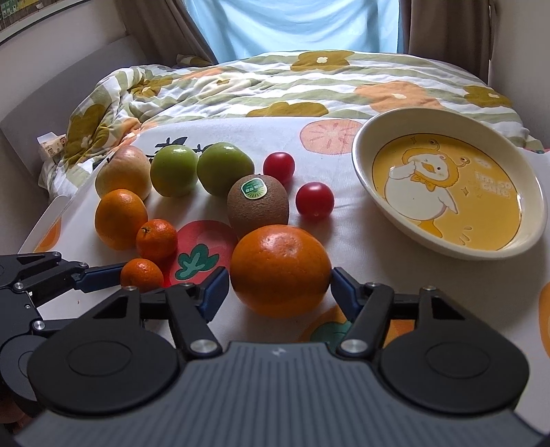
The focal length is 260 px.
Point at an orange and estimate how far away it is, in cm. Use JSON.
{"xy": [279, 269], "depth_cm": 12.1}
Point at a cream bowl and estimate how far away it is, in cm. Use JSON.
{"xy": [394, 124], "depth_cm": 25.2}
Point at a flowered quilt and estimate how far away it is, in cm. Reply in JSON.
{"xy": [337, 84], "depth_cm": 81.6}
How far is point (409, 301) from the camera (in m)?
0.082
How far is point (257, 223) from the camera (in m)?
0.187
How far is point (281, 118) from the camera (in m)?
0.345
